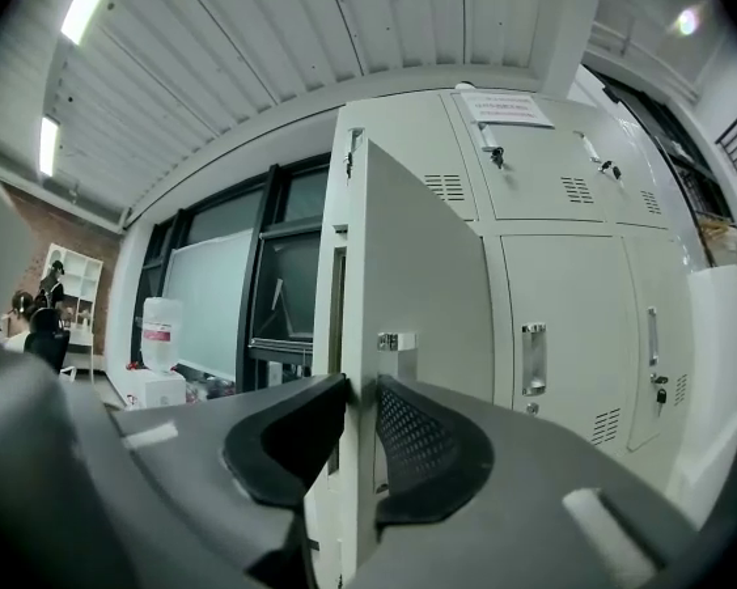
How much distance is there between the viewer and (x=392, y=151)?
0.352 meters

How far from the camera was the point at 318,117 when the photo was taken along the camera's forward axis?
1.100m

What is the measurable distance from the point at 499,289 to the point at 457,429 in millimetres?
282

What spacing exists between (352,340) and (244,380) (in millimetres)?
1391

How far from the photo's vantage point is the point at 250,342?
117.7 centimetres

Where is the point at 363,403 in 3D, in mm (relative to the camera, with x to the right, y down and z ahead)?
(-3, 64, 108)

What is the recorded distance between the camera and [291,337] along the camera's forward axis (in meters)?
1.443

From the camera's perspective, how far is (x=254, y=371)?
1211 millimetres

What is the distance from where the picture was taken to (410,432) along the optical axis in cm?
7.8

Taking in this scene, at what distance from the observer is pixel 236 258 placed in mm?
1451

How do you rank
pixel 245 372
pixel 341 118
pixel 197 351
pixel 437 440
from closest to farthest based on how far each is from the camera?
pixel 437 440, pixel 341 118, pixel 245 372, pixel 197 351

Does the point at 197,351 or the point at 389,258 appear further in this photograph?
the point at 197,351

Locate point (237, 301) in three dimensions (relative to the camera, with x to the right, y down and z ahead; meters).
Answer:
(-1.007, 0.063, 1.360)

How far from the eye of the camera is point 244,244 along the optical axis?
1.453 metres

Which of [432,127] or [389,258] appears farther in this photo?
[432,127]

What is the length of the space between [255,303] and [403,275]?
4.464 ft

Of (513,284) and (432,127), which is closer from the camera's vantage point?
(513,284)

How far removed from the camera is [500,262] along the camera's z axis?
279mm

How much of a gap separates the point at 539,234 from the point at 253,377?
1575 mm

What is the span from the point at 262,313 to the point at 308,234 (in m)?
0.638

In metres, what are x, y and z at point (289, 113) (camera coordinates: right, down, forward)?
(-0.598, -1.375, 1.107)

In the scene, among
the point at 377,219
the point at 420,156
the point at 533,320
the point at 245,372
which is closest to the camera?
the point at 377,219

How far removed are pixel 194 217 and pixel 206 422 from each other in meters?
3.074
